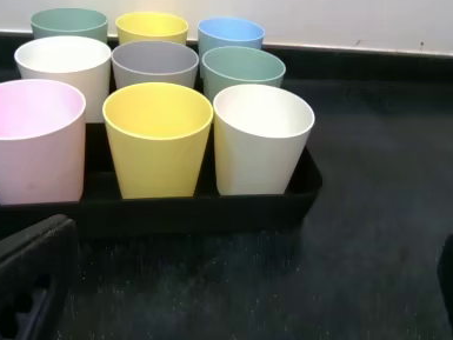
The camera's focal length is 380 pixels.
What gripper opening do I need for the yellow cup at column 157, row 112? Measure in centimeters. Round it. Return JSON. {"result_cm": 6}
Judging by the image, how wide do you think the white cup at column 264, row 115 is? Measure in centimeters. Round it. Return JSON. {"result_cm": 6}
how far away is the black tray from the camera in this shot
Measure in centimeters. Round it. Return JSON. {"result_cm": 26}
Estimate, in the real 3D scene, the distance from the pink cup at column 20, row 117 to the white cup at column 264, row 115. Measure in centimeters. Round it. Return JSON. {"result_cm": 18}
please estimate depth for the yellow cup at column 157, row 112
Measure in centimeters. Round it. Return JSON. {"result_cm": 29}
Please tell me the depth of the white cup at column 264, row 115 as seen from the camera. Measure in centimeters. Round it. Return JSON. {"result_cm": 31}
